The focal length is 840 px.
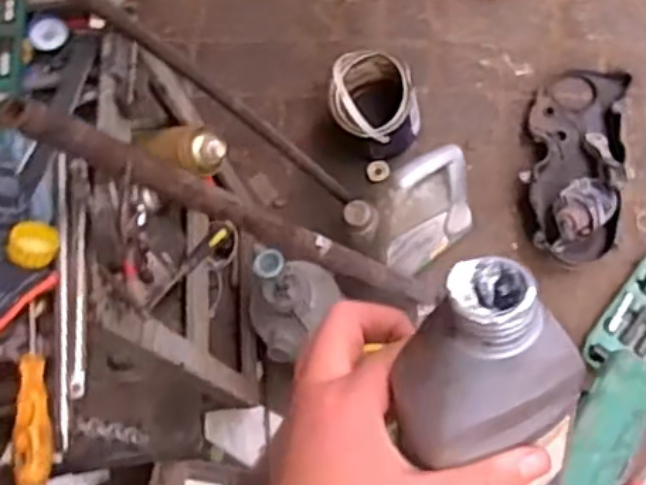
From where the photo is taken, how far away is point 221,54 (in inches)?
64.59

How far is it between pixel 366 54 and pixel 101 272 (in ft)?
2.509

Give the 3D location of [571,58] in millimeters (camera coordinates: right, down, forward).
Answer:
(475, -350, 1530)

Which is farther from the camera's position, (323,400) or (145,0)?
(145,0)

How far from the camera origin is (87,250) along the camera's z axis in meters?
0.791

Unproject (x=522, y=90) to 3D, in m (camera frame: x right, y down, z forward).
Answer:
(0.374, -0.286, 1.521)

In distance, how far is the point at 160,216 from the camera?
1.081m

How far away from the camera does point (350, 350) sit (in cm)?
39.6

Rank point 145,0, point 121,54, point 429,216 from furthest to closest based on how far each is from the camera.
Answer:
point 145,0 → point 429,216 → point 121,54

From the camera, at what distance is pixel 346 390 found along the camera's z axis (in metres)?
0.367

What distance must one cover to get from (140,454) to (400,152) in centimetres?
67.7

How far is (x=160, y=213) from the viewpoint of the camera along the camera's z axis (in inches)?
42.53

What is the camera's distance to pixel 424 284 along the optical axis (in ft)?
4.639

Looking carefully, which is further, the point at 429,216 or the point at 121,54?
the point at 429,216

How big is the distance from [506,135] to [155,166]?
0.848 metres

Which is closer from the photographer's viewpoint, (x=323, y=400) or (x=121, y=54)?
(x=323, y=400)

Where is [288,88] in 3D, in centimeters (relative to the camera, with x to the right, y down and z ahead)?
(-6.2, -29.2, 159.1)

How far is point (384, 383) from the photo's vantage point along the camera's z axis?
1.206 feet

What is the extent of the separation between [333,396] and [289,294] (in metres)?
0.867

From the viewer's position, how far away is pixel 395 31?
5.256 ft

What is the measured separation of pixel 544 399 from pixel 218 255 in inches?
42.36

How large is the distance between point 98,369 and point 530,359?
85.4 centimetres

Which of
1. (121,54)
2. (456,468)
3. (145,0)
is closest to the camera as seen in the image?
(456,468)
